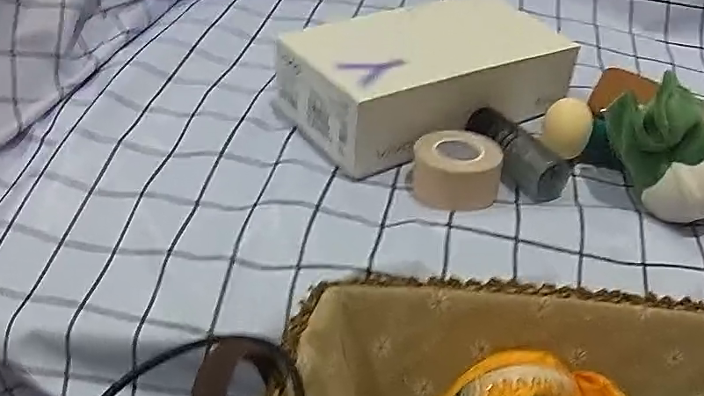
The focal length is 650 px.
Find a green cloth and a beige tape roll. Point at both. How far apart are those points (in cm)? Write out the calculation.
Green cloth: pixel (661, 132), depth: about 29.8 cm
Beige tape roll: pixel (456, 164), depth: about 33.7 cm
Difference in the image plane: about 10.5 cm
Depth difference = 33.7 - 29.8 = 3.9 cm
Total distance = sqrt(difference in the image plane^2 + depth difference^2) = sqrt(10.5^2 + 3.9^2) = 11.2 cm
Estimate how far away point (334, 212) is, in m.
0.342
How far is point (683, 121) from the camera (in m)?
0.293
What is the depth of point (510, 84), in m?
0.385
